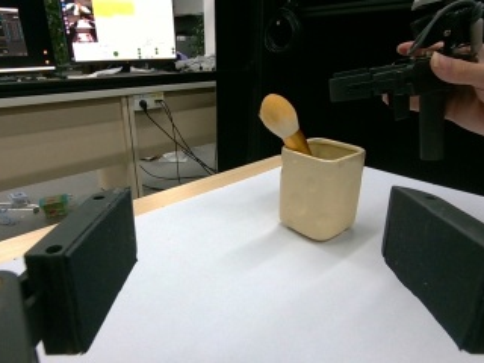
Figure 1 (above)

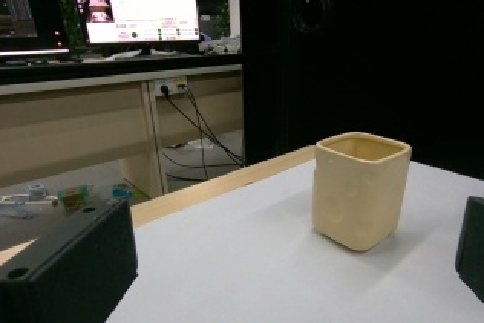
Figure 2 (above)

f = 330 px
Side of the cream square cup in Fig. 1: right.
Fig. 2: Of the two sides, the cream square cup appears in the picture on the right.
